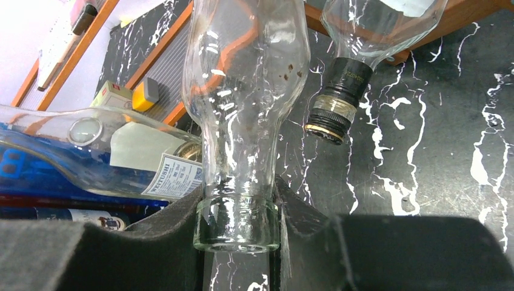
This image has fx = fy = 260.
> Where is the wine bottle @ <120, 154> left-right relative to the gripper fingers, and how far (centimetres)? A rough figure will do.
left 12
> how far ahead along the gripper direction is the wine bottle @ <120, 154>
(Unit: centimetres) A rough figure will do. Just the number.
7
